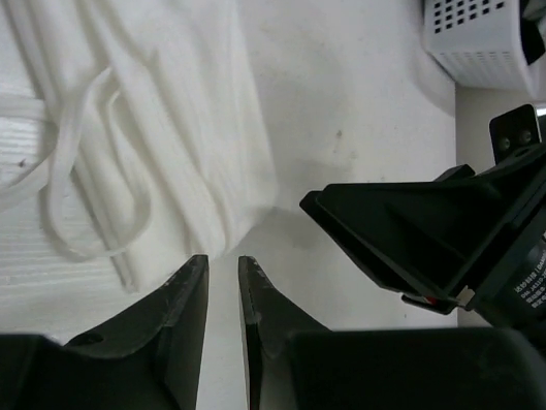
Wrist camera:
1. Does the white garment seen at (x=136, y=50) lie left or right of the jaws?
left
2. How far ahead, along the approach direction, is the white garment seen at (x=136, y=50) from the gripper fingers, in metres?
0.098
